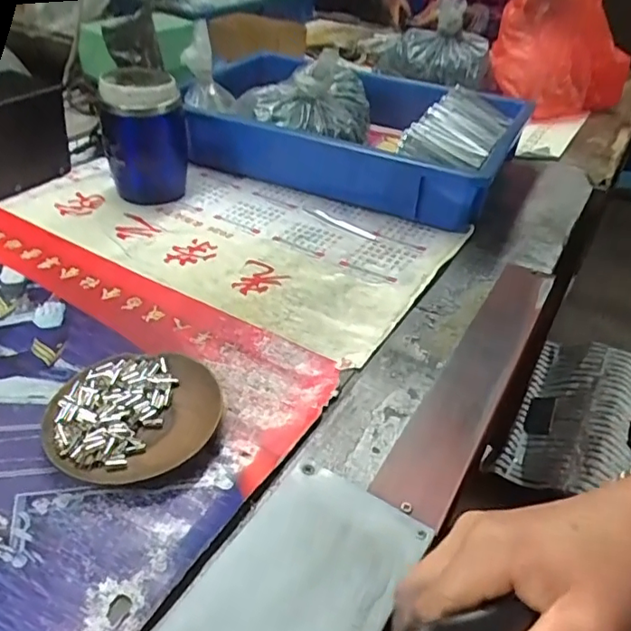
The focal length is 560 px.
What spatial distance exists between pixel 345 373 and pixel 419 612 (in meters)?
0.203

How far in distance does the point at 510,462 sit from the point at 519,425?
105 mm

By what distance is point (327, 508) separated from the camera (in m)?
0.344

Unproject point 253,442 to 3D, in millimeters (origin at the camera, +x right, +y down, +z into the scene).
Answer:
(-42, 87, 385)

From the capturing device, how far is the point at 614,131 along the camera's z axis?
3.303 feet

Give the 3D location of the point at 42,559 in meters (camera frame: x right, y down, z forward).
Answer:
(-0.153, 0.137, 0.317)

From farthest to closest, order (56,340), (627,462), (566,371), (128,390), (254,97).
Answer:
(566,371) > (627,462) > (254,97) > (56,340) > (128,390)

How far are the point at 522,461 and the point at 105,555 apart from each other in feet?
2.998

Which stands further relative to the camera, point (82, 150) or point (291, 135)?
point (82, 150)

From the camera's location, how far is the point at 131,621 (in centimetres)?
29.0

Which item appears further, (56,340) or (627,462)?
(627,462)

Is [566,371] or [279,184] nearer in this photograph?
[279,184]

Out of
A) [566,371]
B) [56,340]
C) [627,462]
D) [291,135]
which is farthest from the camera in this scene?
[566,371]

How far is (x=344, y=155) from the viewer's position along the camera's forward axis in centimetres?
60.4

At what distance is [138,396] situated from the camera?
399mm

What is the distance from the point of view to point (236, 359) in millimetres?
447

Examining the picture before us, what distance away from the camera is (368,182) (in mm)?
621

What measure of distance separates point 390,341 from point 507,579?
9.76 inches

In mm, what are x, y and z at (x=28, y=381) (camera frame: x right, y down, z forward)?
(-213, 49, 419)

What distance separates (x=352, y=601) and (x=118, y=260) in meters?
0.384

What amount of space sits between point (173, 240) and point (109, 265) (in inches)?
2.79

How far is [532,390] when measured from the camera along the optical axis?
1.204 m

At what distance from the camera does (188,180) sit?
0.676 metres
